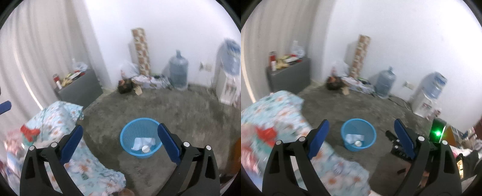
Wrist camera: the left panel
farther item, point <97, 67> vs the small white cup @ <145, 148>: point <97, 67>
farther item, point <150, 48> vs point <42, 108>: point <150, 48>
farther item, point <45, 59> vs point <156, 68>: point <156, 68>
